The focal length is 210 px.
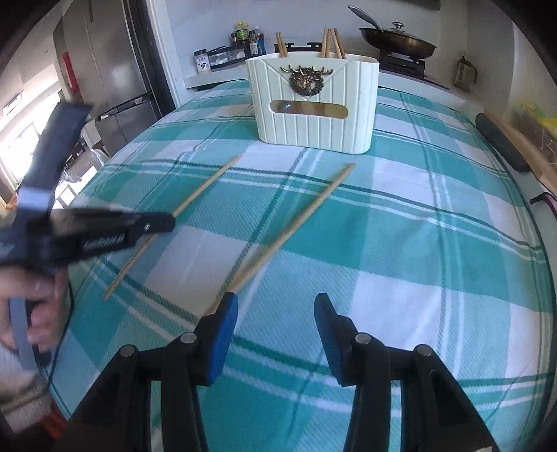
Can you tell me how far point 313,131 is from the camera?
0.239 meters

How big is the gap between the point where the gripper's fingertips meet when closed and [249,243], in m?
0.065

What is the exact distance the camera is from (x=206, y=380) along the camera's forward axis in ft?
0.204

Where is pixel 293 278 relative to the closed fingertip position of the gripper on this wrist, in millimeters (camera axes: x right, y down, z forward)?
(13, -8, 27)

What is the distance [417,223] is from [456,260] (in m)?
0.054

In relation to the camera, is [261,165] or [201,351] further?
[261,165]

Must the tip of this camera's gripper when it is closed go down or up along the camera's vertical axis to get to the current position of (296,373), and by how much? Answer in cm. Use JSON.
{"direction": "down", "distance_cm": 4.8}

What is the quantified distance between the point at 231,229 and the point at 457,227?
23.2 cm

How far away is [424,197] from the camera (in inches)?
7.52

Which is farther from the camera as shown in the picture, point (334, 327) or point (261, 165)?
point (261, 165)

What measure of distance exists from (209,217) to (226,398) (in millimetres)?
162

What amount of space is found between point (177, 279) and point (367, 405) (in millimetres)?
164

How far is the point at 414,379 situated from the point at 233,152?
30.2cm

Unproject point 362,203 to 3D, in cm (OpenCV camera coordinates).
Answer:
(8.5, -3.6, 19.4)

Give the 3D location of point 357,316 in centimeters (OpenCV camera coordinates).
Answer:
(5.7, 5.3, 13.3)

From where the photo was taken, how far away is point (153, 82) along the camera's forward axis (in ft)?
1.968

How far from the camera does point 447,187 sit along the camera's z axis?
0.646 feet

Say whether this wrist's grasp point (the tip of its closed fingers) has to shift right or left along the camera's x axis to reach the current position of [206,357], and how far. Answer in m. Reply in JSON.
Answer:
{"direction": "left", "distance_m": 0.027}

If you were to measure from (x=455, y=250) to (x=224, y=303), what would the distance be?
20.3 cm

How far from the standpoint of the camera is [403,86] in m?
0.412

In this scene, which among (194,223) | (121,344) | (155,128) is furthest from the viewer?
(155,128)

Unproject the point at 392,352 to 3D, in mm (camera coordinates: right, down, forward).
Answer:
(49, 47, 71)

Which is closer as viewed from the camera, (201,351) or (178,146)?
(201,351)

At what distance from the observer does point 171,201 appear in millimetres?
229

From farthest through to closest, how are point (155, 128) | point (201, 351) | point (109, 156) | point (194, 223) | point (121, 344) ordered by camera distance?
point (109, 156) → point (155, 128) → point (194, 223) → point (121, 344) → point (201, 351)

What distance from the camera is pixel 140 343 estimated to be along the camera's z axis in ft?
0.434

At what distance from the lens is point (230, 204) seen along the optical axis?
8.31 inches
